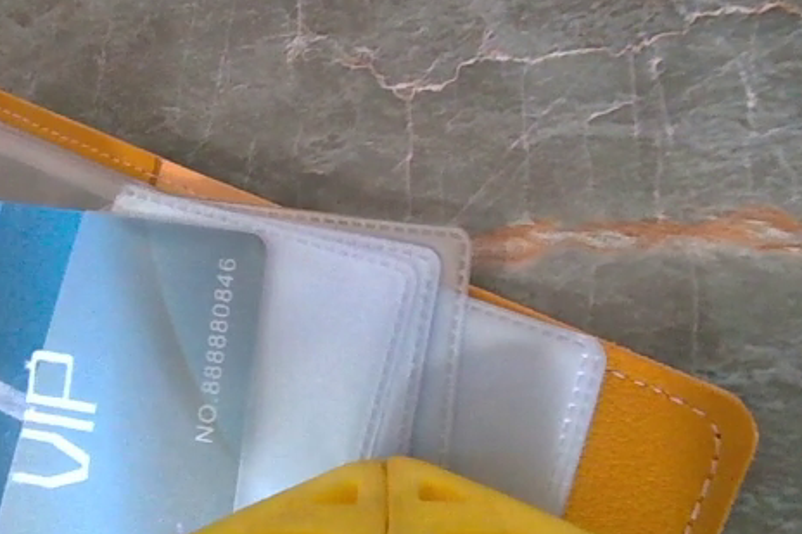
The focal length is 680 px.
Q1. How do I reposition the tool tip sideways and up or down so it's aimed at the card holder at x=348, y=306?
A1. left by 0.3 inches / up by 0.9 inches

Q2. Which way, and how far, should the hand shift sideways to be centered on the light blue VIP card at x=76, y=434?
A2. left by 1.8 inches

Q3. Report the horizontal and vertical correction that brings the gripper in line with the wallet at x=671, y=439.
A3. right by 1.4 inches / up by 0.5 inches

Q4. What's the forward offset of the card holder at x=348, y=306 from the fingertips along the tool axis?
A4. 0.5 inches

